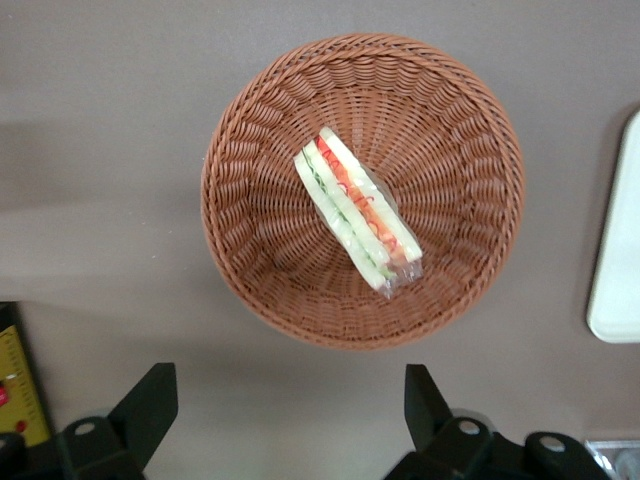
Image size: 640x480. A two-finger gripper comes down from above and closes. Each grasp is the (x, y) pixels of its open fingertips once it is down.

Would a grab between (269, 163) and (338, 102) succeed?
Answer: No

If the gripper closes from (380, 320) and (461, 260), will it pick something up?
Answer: No

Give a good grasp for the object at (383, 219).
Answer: [[332, 254], [406, 197]]

